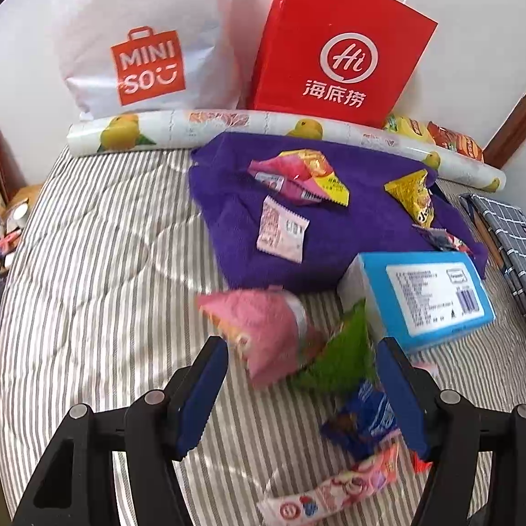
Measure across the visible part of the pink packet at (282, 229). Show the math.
Actual size ≈ 4.4 cm
Endpoints: (259, 225), (304, 233)
Size in pixels = √((304 − 259)² + (233 − 225)²) = 46 px
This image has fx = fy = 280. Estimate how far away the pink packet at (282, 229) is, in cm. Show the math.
Distance = focal length × actual size / size in pixels = 280 × 4.4 / 46 = 26.8 cm
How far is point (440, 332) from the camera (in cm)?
21.5
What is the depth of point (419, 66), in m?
0.42
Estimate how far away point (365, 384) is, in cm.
19.1
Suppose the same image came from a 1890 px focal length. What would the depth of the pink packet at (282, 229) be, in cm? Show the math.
Distance = focal length × actual size / size in pixels = 1890 × 4.4 / 46 = 180.8 cm
